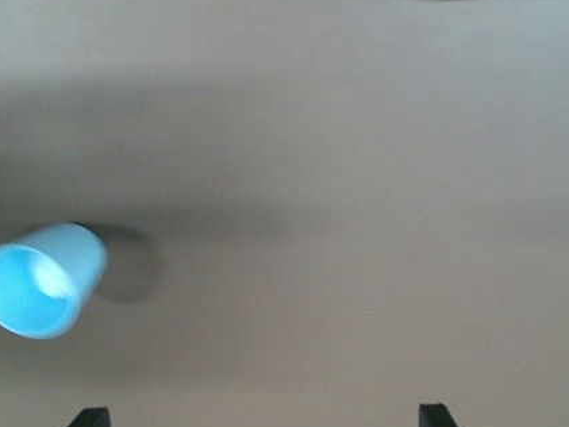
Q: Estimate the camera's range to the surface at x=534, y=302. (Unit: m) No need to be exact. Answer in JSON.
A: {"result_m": 0.45}
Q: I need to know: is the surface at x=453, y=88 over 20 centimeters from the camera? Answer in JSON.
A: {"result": true}
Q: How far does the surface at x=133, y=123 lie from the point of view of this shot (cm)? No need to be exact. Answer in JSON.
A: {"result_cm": 43}
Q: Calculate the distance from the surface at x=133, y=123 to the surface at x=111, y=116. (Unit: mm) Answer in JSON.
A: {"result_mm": 18}
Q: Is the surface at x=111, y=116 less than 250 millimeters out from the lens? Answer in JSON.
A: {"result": false}
